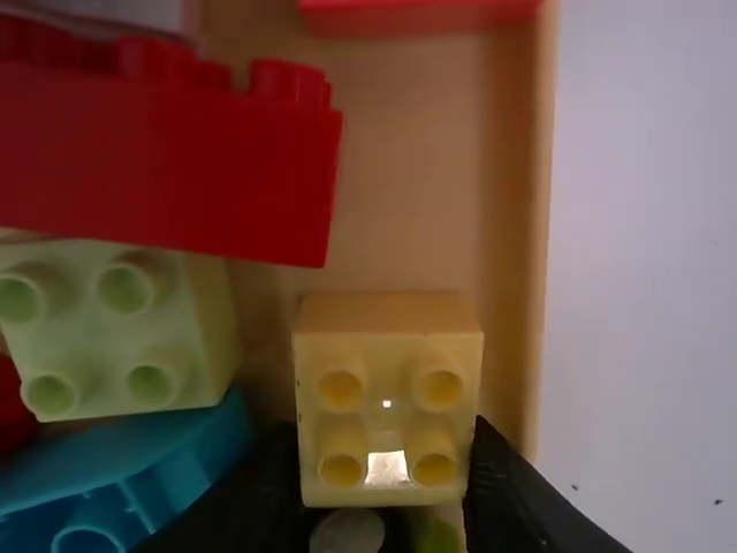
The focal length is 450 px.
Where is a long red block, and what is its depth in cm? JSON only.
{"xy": [174, 167], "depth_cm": 5.4}
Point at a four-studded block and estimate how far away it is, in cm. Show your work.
Location: (389, 419)
Opposite edges: (388, 293), (388, 506)
Span in pixels = 506 - 293 = 213 px
Actual span ≈ 4.0 cm
Distance from the camera = focal length · actual span / span in pixels = 450 · 4.0 / 213 = 8.5 cm
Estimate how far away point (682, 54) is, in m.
0.082
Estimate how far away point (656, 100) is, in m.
0.084
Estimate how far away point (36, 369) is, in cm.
7.4
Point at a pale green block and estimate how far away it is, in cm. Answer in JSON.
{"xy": [115, 325], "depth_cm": 7.2}
